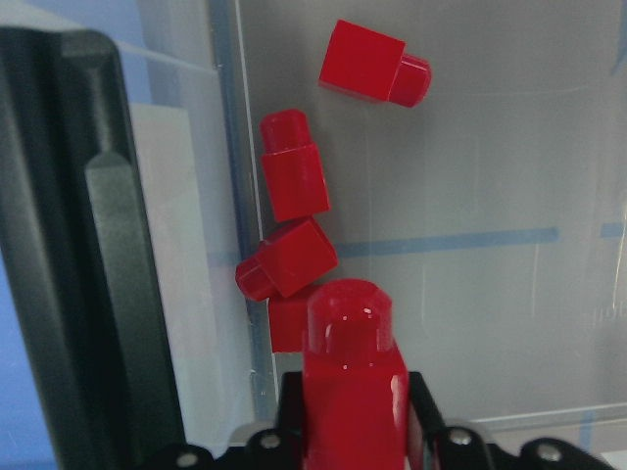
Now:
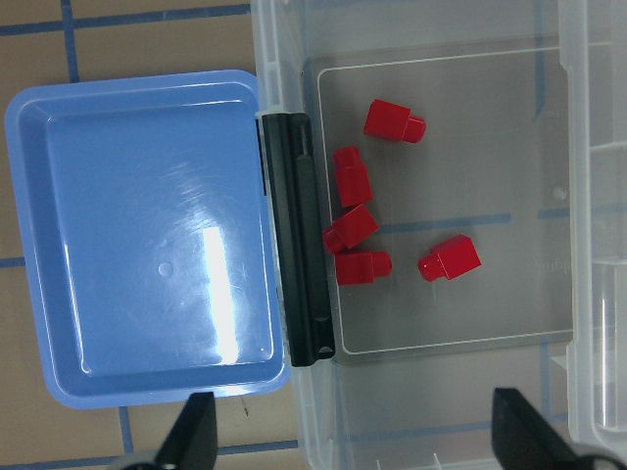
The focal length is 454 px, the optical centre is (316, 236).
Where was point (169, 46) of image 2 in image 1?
out of view
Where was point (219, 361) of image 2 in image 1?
hidden
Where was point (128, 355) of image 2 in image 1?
out of view
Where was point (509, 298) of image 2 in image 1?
[543, 357]
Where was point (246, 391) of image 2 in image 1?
out of view
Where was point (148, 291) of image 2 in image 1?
out of view
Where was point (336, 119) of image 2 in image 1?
[270, 58]
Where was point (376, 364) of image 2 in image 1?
hidden
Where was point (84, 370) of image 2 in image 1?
out of view
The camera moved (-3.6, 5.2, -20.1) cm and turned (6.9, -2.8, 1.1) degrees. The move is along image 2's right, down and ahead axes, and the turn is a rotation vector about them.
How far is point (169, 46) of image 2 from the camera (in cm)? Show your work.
Match in image 1: out of view, so can't triangulate
Depth ≈ 46.8 cm
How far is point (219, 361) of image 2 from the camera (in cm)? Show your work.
Match in image 1: hidden, so can't triangulate
Depth ≈ 50.5 cm
